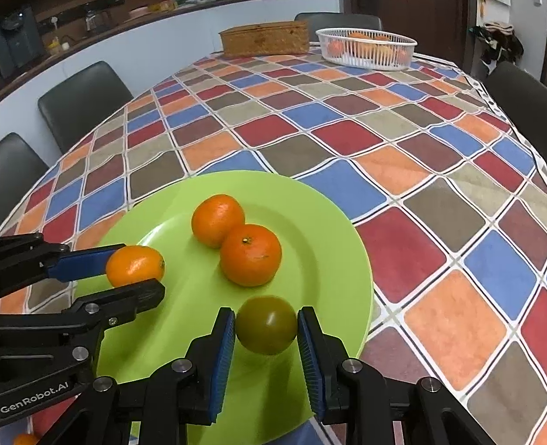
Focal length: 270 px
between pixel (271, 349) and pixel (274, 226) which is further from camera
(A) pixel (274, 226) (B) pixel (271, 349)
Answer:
(A)
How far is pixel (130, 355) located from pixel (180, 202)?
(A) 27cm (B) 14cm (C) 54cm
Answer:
(B)
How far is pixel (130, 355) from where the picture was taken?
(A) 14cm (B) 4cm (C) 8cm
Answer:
(A)
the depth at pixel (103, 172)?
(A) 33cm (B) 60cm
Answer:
(A)
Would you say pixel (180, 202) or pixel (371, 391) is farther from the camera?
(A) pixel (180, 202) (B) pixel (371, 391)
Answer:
(A)
